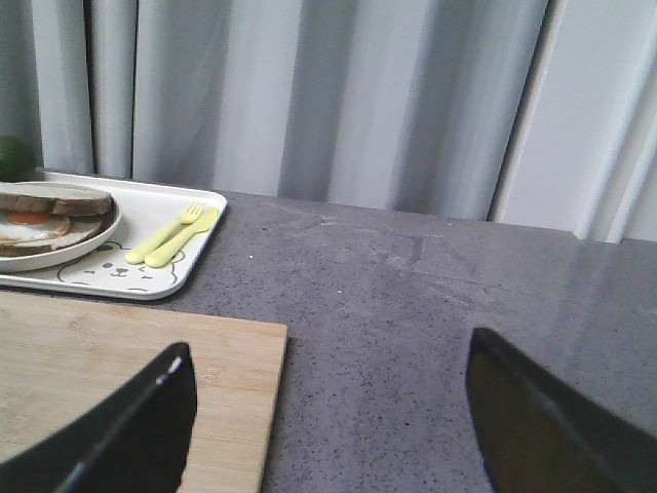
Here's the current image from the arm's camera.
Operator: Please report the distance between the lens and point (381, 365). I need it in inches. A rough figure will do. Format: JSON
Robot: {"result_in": 17}
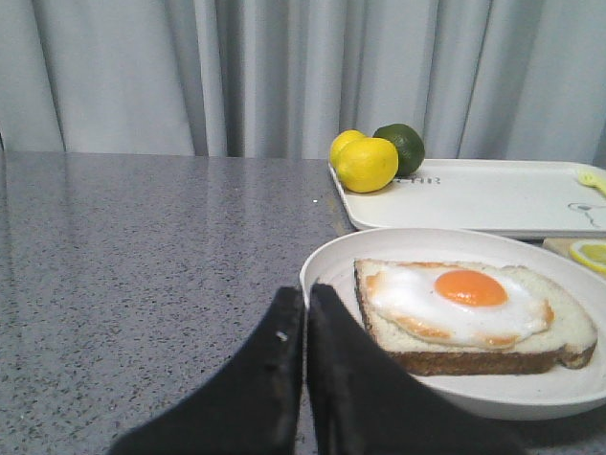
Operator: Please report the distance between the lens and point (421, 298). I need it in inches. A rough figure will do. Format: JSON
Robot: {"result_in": 11}
